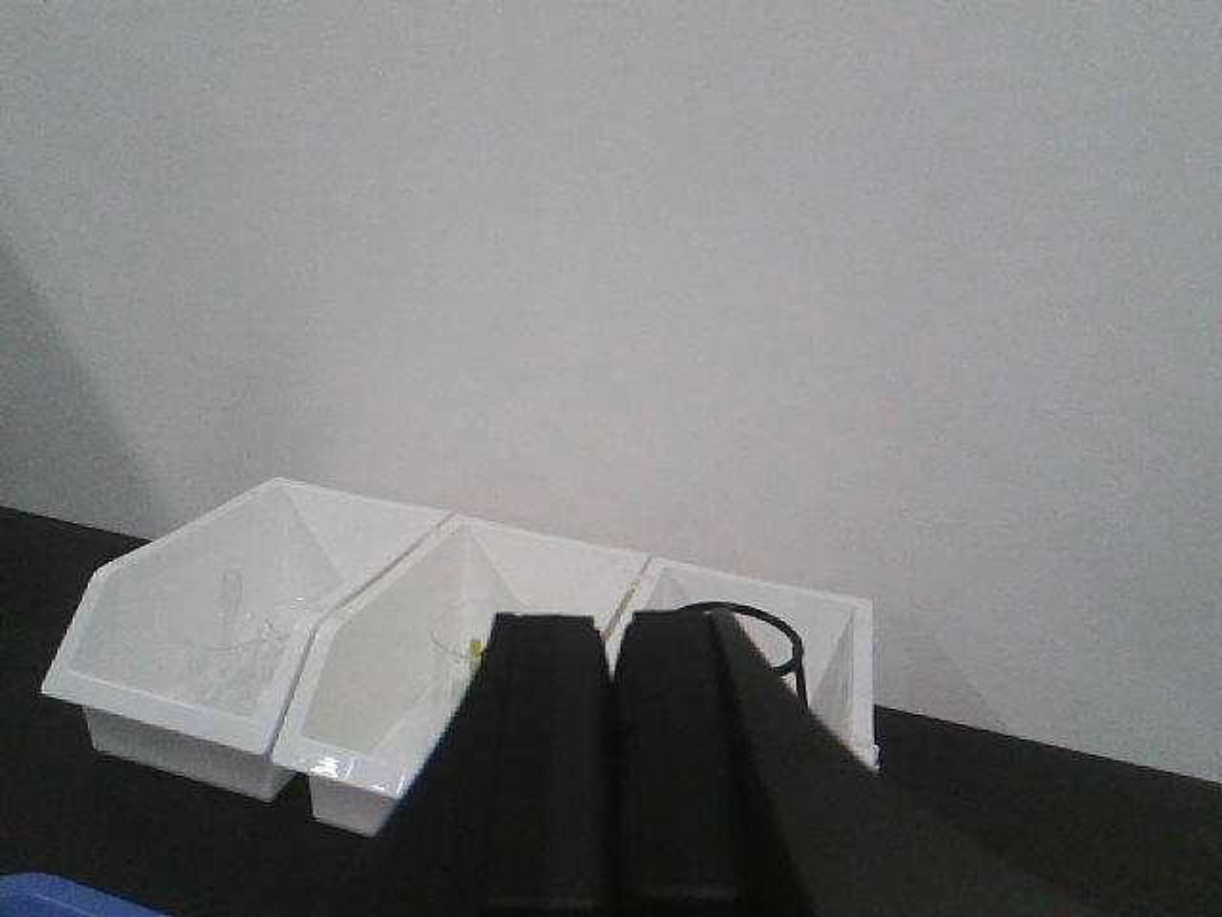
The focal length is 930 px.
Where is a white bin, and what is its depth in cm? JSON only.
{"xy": [184, 644], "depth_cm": 65.4}
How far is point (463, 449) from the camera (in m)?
0.78
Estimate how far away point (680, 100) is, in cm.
65.3
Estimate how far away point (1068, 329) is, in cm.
62.2
